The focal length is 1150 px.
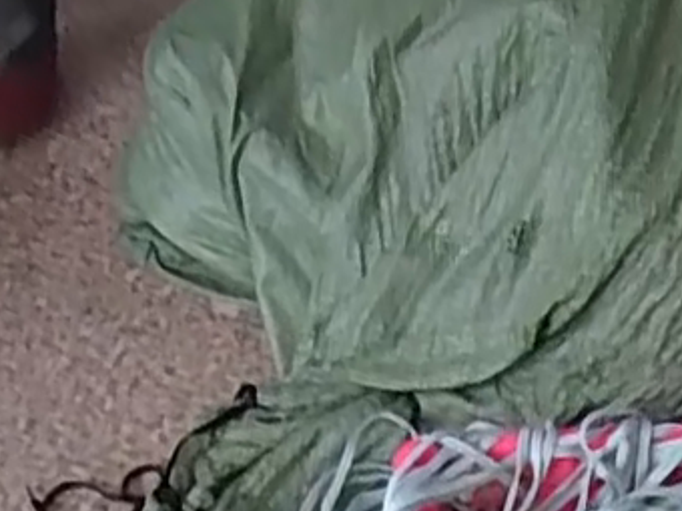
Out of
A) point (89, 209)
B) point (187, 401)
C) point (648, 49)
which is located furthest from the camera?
point (89, 209)

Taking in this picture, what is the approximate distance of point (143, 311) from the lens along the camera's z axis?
1163 mm

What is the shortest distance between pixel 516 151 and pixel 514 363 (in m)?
0.171

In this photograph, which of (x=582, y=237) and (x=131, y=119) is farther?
(x=131, y=119)

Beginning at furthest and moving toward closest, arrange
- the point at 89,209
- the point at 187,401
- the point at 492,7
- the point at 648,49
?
the point at 89,209
the point at 187,401
the point at 492,7
the point at 648,49

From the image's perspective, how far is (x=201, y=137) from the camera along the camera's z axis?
3.587ft

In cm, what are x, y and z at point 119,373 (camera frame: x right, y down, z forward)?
(-20.1, 10.7, 110.5)

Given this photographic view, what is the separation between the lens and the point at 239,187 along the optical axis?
1079mm

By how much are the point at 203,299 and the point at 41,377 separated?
0.531 feet

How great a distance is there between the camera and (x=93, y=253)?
122.0cm

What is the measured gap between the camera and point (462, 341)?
0.945 metres

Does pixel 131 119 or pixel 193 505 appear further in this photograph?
pixel 131 119

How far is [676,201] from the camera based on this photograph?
83.5cm

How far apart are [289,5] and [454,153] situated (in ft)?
0.745

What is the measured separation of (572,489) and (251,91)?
46.5 centimetres

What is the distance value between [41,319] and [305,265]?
0.961ft

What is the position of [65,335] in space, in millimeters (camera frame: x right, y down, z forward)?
(-260, 75, 1149)

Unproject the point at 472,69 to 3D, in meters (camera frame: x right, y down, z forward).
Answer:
(0.108, -0.155, 0.945)

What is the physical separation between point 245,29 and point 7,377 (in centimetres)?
39.0

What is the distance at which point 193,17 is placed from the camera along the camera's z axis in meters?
1.069

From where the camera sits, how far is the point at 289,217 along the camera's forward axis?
1042 millimetres

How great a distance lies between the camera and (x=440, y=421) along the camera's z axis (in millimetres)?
972

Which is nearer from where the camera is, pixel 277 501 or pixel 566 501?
pixel 566 501
